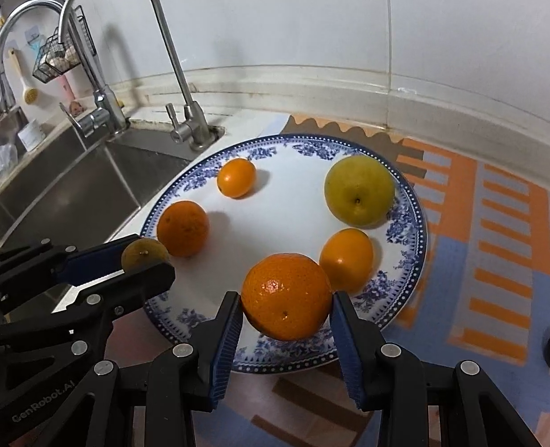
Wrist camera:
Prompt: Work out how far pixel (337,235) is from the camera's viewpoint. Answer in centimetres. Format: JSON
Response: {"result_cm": 15.8}

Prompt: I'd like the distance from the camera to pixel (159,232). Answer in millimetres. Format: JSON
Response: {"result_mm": 189}

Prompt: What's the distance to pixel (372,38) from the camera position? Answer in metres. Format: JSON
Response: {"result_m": 0.224}

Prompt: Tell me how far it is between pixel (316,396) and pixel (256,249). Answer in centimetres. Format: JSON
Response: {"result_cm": 10.9}

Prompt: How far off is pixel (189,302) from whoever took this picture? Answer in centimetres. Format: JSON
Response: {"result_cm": 16.9}

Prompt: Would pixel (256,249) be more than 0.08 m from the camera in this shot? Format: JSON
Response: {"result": true}

